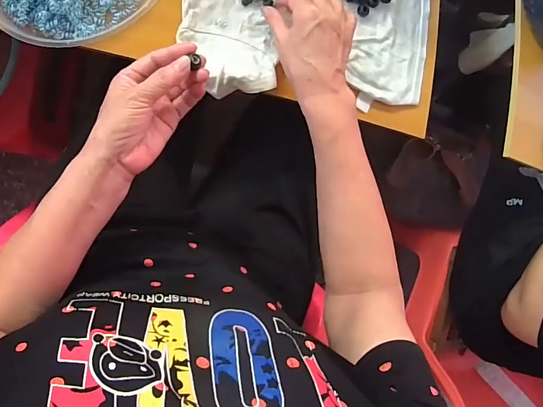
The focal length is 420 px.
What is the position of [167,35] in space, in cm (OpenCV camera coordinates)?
(-11.2, -18.1, 41.6)

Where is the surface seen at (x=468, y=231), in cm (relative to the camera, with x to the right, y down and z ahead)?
(37.7, 6.5, 73.8)

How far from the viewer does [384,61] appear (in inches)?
19.61

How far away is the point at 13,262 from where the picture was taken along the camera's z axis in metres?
0.323

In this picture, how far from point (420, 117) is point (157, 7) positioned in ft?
1.186

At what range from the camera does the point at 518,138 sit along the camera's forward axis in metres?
0.549

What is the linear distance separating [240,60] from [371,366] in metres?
0.338

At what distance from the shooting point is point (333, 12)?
0.392m

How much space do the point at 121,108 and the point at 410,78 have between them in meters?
0.372

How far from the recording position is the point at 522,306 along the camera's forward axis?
52.6cm

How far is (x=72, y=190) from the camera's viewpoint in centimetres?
33.5

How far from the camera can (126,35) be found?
15.88 inches

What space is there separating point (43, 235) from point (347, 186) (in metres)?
0.287

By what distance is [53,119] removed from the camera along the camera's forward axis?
70.9 cm

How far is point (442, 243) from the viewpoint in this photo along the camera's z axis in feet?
2.877

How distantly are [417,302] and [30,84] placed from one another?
2.772 ft

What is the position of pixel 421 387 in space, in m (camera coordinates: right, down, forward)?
(0.117, 0.146, 0.288)
